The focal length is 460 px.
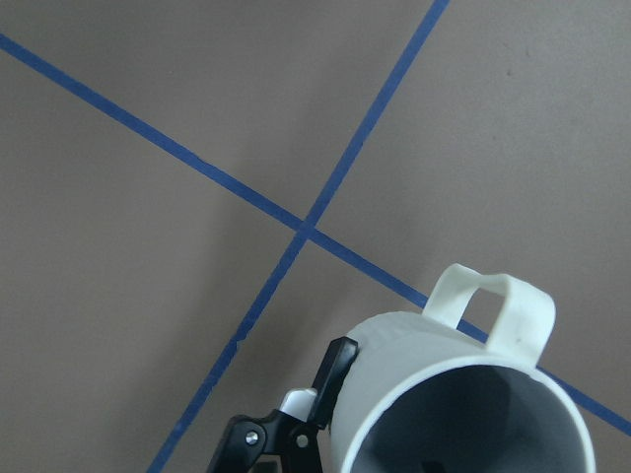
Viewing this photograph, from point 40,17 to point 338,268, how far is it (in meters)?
0.296

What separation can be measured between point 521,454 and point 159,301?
267 millimetres

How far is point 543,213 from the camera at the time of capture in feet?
1.181

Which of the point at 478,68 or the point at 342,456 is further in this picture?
the point at 478,68

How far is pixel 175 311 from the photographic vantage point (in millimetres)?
356

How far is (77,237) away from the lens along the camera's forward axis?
352 mm

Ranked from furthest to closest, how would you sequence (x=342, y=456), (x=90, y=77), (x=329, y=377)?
1. (x=90, y=77)
2. (x=329, y=377)
3. (x=342, y=456)

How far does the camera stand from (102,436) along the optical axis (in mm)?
359

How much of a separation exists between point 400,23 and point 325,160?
0.391ft

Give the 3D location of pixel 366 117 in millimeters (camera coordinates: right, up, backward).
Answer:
(39, 94, -354)

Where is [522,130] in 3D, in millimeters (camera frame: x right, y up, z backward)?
(160, 85, -357)

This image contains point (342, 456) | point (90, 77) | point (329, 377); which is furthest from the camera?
point (90, 77)

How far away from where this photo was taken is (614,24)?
354mm

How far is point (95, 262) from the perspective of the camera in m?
0.353

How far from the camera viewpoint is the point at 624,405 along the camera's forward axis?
0.368 metres

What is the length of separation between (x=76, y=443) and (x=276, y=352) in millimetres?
173

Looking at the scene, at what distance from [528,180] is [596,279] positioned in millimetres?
96

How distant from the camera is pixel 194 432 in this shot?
0.360m

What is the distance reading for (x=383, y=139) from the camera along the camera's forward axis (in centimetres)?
35.5

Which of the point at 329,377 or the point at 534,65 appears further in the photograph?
the point at 534,65

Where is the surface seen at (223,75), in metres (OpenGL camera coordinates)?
(-0.071, 0.125, -0.350)

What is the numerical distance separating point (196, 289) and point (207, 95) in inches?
5.88

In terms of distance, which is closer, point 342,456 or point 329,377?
point 342,456
